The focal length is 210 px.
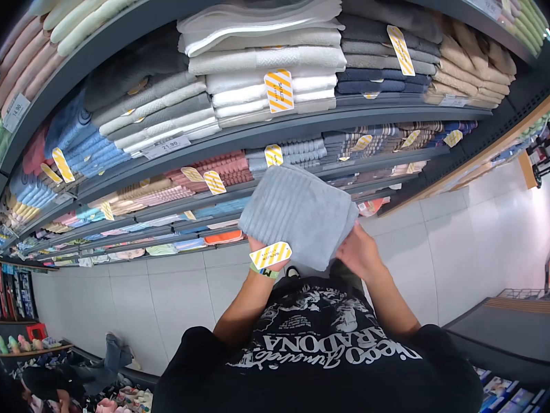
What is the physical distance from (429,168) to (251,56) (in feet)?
2.97

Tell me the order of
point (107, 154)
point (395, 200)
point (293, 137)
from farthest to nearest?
point (395, 200), point (293, 137), point (107, 154)

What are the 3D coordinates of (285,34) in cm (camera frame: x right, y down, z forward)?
(1.0, -21.1, 19.6)

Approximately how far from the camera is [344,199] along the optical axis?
0.40 metres

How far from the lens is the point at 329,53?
22.0cm

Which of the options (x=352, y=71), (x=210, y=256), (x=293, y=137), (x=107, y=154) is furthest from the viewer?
(x=210, y=256)

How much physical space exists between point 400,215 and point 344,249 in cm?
120.8

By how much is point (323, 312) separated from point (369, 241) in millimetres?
167

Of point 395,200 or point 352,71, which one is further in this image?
point 395,200

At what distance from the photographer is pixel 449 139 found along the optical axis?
0.47 meters

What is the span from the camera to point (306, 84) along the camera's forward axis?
28.4 centimetres

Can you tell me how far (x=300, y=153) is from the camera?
1.595 feet

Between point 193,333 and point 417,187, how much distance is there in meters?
1.06

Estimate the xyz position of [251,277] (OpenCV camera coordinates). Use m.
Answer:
(-0.050, 0.152, 0.432)

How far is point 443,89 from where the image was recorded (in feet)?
0.91

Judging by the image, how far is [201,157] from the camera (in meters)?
0.42

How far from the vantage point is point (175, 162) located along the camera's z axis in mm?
407

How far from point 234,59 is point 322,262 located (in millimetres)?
371

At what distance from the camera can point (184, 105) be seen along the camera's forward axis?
27.7 centimetres

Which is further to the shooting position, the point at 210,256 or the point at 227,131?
the point at 210,256

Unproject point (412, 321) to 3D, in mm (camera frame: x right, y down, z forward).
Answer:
(283, 239, 321)

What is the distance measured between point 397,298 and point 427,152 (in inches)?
20.51
